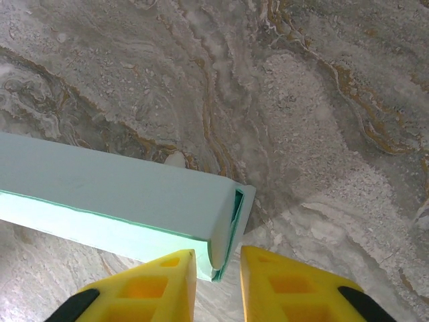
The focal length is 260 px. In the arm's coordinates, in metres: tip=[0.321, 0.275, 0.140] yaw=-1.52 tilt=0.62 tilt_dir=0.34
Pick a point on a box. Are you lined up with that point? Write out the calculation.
Box: pixel (120, 191)
Where the gripper would land, going straight down: (247, 227)
Offset right in the image ≈ -0.035 m
Offset up in the image ≈ 0.025 m
Image right, in the arm's axes = (cos(yaw), sin(yaw)) = (cos(-1.52), sin(-1.52)) = (0.051, -0.999)
Image up, in the arm's axes = (-sin(yaw), cos(yaw)) = (0.999, 0.051)
Move = offset right × image right + offset up × image up = -0.035 × (0.051, -0.999) + 0.025 × (0.999, 0.051) = (0.023, 0.036) m
Goal = tip + move = (0.321, 0.275) + (0.023, 0.036) = (0.344, 0.311) m
Distance to move = √(0.023² + 0.036²) = 0.043 m
Lined up (within 0.02 m)? 0.043 ≥ 0.02, so no
